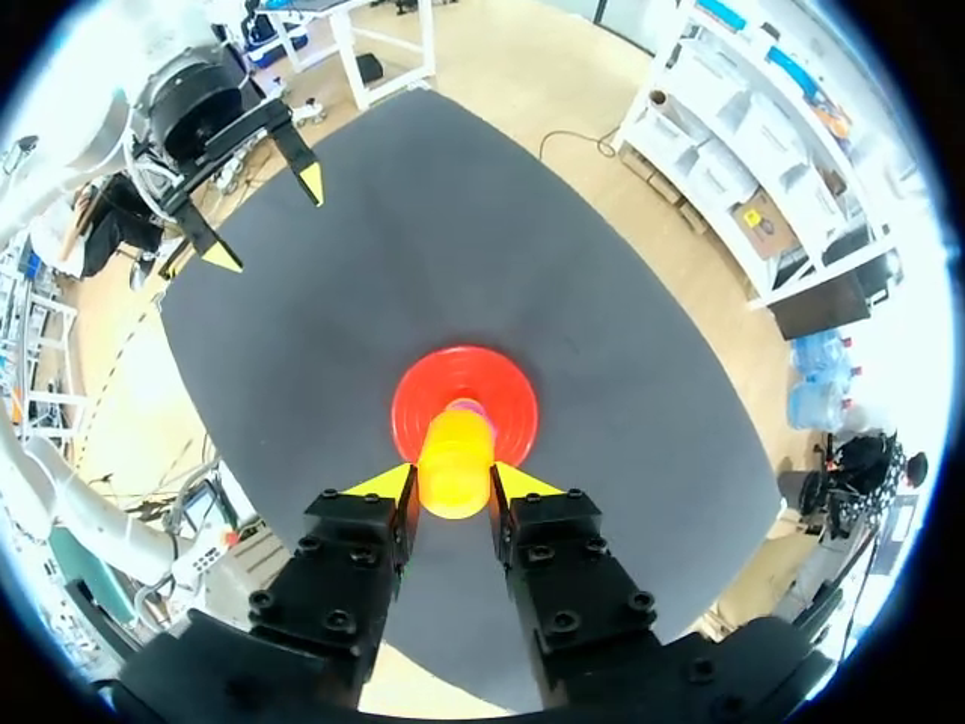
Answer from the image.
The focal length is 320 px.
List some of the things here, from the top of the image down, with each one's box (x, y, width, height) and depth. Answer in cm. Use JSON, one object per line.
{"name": "white storage bin", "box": [629, 103, 81, 61], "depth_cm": 90.9}
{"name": "cardboard box", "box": [620, 145, 36, 36], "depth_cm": 113.0}
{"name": "cardboard box", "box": [648, 172, 34, 33], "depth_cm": 110.3}
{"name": "cardboard box", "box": [679, 201, 30, 34], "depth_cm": 107.1}
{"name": "red plate", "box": [392, 345, 146, 121], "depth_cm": 36.2}

